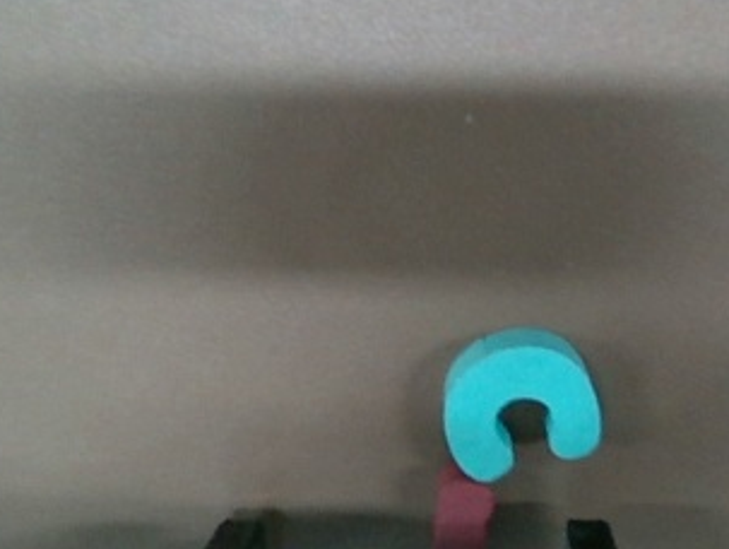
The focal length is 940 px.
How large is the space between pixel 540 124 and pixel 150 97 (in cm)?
5.8

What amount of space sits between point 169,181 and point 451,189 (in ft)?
0.139

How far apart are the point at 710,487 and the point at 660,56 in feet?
0.240

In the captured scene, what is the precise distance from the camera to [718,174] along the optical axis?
13.8 cm

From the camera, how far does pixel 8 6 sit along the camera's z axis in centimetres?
13.7

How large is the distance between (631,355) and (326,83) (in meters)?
0.065

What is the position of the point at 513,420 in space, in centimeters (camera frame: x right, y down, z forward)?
(2.5, 2.4, 15.3)

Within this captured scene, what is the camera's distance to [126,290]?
14.9 cm

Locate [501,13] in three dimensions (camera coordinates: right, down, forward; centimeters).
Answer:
(2.0, -3.8, 13.3)

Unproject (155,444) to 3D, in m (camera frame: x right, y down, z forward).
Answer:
(-0.033, 0.027, 0.157)

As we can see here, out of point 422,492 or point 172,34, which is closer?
point 172,34

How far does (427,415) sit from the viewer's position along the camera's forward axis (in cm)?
15.3

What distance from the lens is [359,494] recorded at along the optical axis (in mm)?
158

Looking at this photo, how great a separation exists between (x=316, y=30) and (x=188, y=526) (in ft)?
0.276

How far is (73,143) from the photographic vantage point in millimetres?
143

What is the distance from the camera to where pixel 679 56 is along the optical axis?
0.133 meters

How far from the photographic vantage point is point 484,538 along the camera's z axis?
0.152m

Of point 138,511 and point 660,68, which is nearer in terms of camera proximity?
point 660,68

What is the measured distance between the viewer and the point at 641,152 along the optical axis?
5.44 inches
